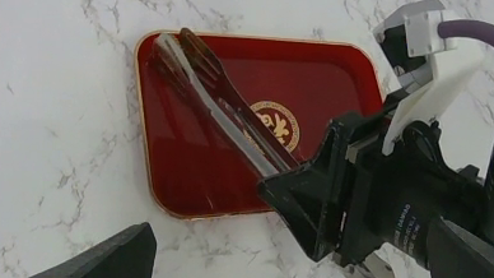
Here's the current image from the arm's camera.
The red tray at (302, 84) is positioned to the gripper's right.
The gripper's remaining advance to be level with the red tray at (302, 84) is 0.299 m.
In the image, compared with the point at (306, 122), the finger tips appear lower.
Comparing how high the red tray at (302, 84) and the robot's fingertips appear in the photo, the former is higher.
